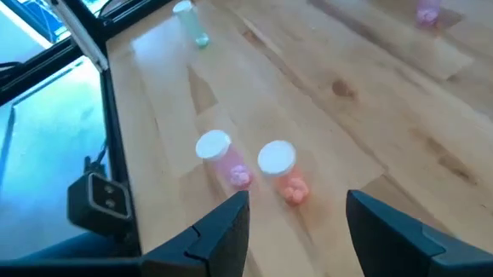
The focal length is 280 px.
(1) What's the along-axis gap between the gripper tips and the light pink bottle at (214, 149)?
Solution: Measured along the approach axis, the fingertips are short of the light pink bottle at (214, 149) by 10.5 cm.
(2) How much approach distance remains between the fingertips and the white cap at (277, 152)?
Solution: The approach depth from the fingertips to the white cap at (277, 152) is about 8.6 cm.
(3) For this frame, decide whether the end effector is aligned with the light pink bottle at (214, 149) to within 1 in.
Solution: nope
